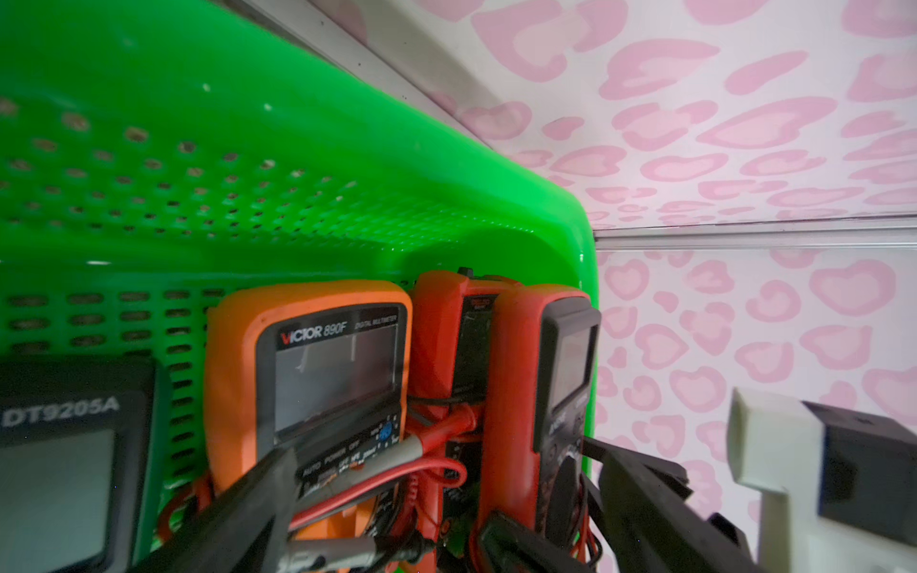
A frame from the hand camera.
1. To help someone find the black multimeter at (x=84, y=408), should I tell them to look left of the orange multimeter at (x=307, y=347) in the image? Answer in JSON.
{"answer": "yes"}
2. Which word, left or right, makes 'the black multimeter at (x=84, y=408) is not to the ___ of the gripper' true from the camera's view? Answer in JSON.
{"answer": "right"}
